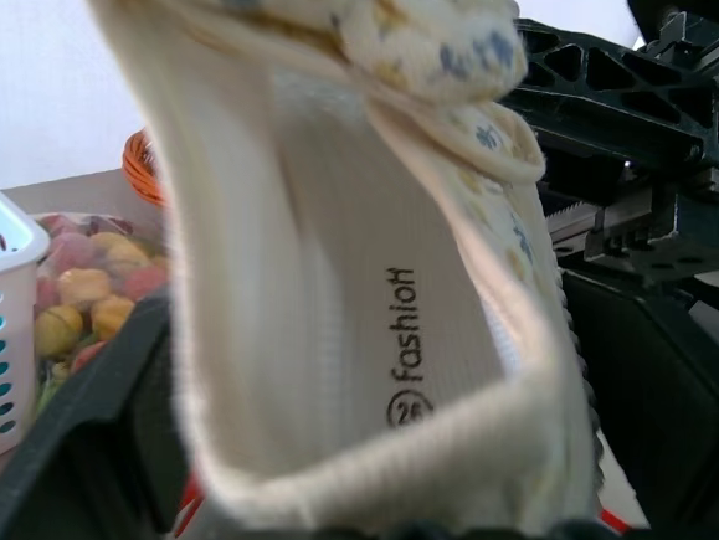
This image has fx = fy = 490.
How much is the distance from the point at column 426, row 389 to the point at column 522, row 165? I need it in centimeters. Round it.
about 4 centimeters
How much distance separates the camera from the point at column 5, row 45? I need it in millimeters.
about 548 millimeters
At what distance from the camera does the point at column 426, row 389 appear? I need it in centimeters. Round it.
about 8 centimeters
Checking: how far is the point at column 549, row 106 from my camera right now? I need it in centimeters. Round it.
about 10 centimeters
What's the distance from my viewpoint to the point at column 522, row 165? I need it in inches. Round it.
about 3 inches
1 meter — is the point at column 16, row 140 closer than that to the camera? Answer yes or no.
yes
